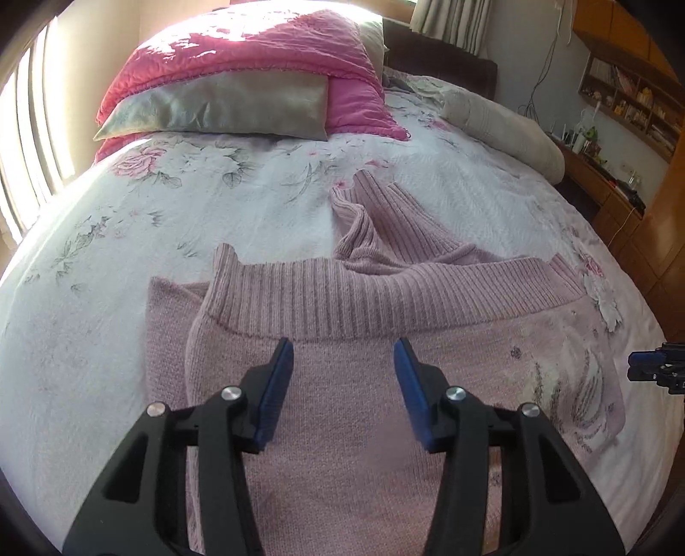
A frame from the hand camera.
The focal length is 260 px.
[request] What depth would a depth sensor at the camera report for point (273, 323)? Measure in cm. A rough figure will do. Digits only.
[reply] 19
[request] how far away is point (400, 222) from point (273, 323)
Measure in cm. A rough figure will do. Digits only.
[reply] 18
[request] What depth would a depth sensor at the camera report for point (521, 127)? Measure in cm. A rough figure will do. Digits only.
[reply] 74
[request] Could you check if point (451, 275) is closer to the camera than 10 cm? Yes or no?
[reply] no
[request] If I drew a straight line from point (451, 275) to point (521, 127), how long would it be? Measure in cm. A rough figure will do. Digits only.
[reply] 100
